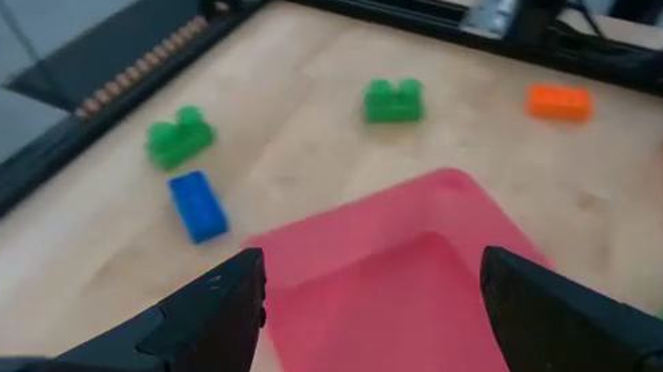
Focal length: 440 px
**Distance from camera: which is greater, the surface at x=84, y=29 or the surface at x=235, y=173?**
The surface at x=84, y=29.

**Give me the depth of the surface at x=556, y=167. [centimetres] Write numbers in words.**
Forty-four centimetres.

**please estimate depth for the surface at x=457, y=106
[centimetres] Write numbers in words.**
Fifty centimetres.

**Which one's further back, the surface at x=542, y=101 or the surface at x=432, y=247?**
The surface at x=542, y=101.

